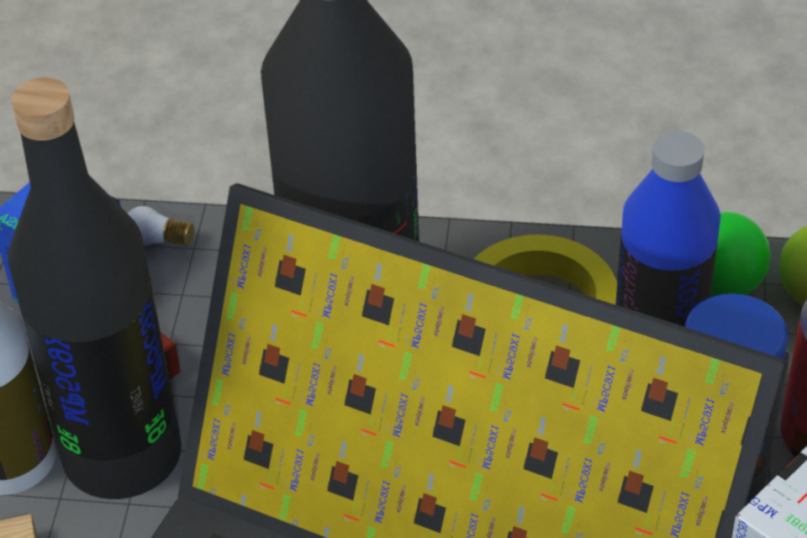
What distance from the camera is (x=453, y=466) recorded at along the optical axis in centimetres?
107.8

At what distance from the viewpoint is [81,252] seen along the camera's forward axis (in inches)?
40.40

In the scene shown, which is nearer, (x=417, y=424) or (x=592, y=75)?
(x=417, y=424)

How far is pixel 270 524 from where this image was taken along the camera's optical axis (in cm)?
113.7

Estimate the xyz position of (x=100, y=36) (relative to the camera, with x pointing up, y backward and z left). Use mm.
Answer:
(350, -2843, 456)

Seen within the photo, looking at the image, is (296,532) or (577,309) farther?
(296,532)

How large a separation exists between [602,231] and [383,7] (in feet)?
5.27

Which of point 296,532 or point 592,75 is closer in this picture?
point 296,532

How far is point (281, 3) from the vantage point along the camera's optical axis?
2883mm

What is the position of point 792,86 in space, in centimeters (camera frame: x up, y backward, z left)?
(26.3, -272.2, -56.0)

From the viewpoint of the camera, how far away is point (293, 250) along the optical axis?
108.4cm

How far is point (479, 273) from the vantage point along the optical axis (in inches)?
41.05

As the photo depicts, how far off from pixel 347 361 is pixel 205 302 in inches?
8.70

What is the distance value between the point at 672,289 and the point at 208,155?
157.9 cm

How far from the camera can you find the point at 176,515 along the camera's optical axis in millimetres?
1148

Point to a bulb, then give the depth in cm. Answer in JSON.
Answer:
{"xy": [161, 228], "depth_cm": 130.1}

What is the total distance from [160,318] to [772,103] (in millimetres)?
1606

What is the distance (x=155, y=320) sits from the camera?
1.10 m
